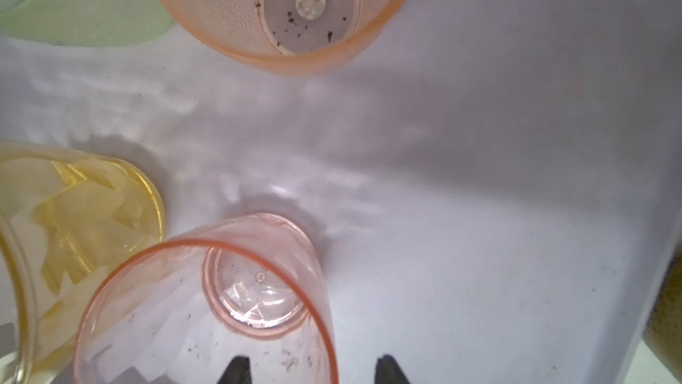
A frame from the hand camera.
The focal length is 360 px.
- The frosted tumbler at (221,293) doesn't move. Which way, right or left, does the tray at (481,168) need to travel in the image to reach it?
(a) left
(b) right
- a
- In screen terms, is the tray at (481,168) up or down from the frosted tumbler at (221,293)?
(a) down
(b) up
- b
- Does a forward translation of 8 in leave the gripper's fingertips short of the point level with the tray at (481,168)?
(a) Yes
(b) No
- b
